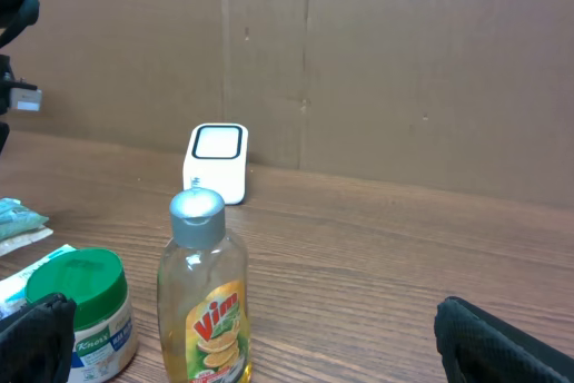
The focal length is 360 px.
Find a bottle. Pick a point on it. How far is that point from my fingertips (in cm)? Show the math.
Where the fingertips would meet: pixel (263, 313), depth ≈ 9.5 cm
Bottle: pixel (204, 322), depth ≈ 21.3 cm
Ahead = object depth - fingertip depth = 21.3 - 9.5 = 11.8 cm
Right of the fingertips ≈ -3.5 cm
Down from the fingertips ≈ 4.9 cm
Straight-line distance = √(ahead² + right² + down²) = √(11.8² + (-3.5)² + 4.9²) = 13.2 cm
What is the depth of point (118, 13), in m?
0.66
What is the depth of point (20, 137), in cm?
81.2
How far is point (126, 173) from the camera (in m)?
0.64
